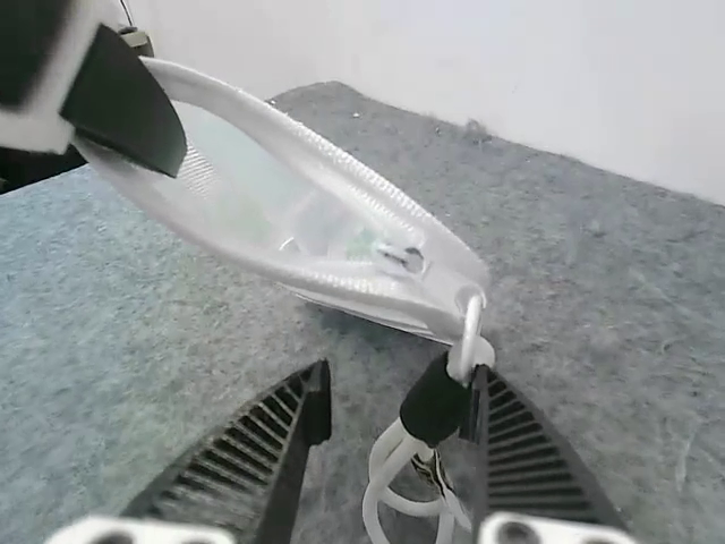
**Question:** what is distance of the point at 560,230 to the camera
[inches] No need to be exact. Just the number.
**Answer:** 14

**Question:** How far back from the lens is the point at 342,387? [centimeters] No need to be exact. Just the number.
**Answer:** 27

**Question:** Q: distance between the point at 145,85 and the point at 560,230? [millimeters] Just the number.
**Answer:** 297

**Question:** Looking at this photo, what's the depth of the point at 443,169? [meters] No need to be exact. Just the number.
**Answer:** 0.44

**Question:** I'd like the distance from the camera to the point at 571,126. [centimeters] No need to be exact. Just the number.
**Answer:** 43

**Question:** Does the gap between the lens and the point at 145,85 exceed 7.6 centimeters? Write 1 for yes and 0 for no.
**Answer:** 1

